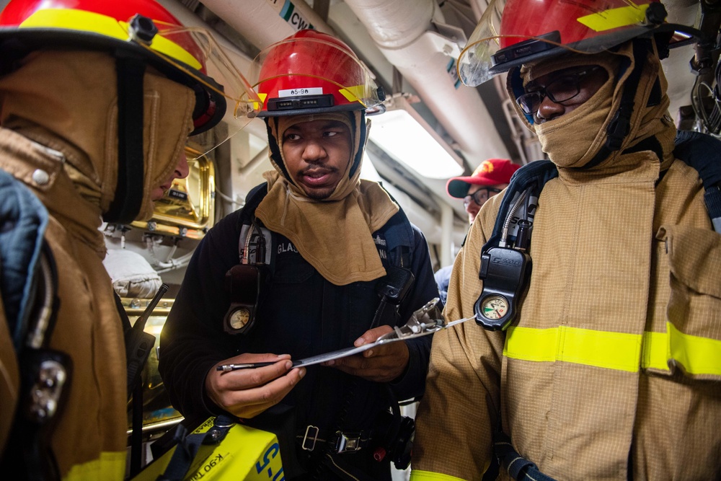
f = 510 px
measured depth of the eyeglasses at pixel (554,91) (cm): 81.7
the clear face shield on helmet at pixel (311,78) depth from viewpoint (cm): 99.0
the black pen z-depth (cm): 72.8
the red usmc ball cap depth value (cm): 184.9
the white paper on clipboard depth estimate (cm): 65.5
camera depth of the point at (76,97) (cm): 58.1
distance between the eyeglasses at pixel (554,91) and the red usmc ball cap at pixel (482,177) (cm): 104.1
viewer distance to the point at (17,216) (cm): 46.0
